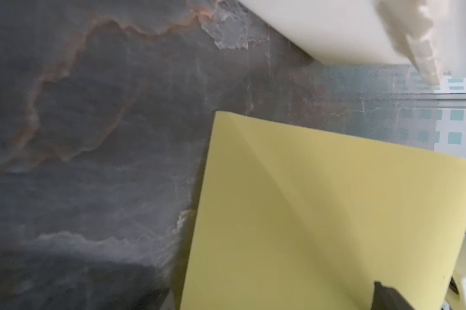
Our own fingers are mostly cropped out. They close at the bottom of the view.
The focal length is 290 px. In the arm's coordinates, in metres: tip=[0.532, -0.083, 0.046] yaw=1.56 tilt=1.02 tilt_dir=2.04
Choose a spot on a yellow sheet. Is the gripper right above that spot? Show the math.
Yellow sheet: pixel (327, 212)
Going straight down, the gripper lands at: (267, 308)
Offset right in the image ≈ 0.015 m
Offset up in the image ≈ 0.029 m
Image right, in the arm's axes = (cos(yaw), sin(yaw)) = (cos(1.56), sin(1.56)) = (0.011, 1.000)
Image up, in the arm's axes = (-sin(yaw), cos(yaw)) = (-1.000, 0.011)
Move = offset right · image right + offset up · image up = 0.015 · (0.011, 1.000) + 0.029 · (-1.000, 0.011) = (-0.029, 0.015) m
Target = tip + move = (0.532, -0.083) + (-0.029, 0.015) = (0.503, -0.068) m
Length of the move = √((-0.029)² + 0.015²) = 0.033 m
Lined up (within 0.02 m)? 0.033 ≥ 0.02, so no
